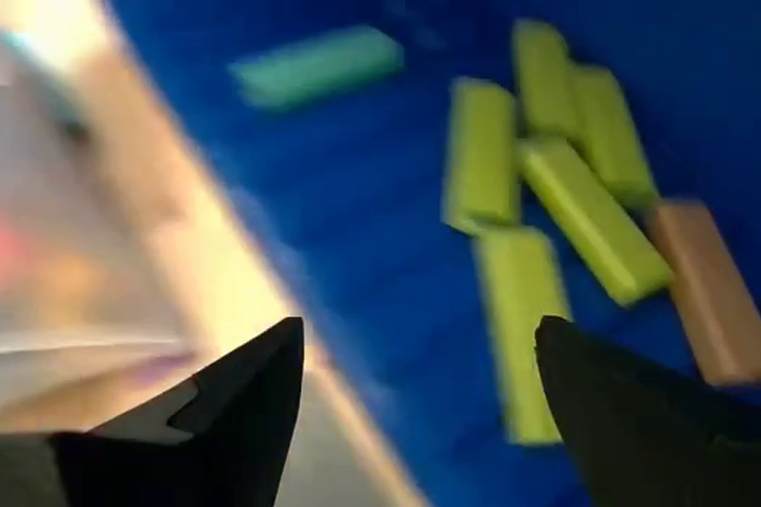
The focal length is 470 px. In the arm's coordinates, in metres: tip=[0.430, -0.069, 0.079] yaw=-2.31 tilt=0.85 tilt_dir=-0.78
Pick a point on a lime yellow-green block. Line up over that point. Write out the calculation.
Lime yellow-green block: at (623, 259)
Spot straight below the gripper: (403, 398)
Offset right in the image ≈ 0.090 m
Offset up in the image ≈ 0.054 m
Image right, in the arm's axes = (cos(yaw), sin(yaw)) = (cos(-2.31), sin(-2.31)) = (-0.674, -0.739)
Image up, in the arm's axes = (-sin(yaw), cos(yaw)) = (0.739, -0.674)
Move = offset right × image right + offset up × image up = 0.090 × (-0.674, -0.739) + 0.054 × (0.739, -0.674) = (-0.021, -0.103) m
Target = tip + move = (0.430, -0.069) + (-0.021, -0.103) = (0.409, -0.172) m
Distance to move = √((-0.021)² + (-0.103)²) = 0.105 m
Lined up to begin with (within 0.02 m)? 0.105 ≥ 0.02, so no
